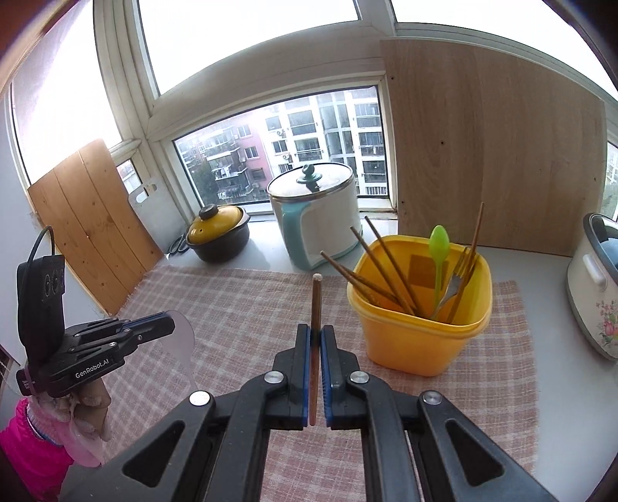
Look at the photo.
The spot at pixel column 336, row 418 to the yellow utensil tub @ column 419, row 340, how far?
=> 16.2cm
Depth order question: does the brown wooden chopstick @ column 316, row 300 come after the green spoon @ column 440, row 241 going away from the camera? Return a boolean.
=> false
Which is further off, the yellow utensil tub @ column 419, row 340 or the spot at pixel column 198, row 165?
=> the spot at pixel column 198, row 165
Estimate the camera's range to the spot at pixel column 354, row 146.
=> 51.6cm
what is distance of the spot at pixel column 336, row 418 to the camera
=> 6.5cm
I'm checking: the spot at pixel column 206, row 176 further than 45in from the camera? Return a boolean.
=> false
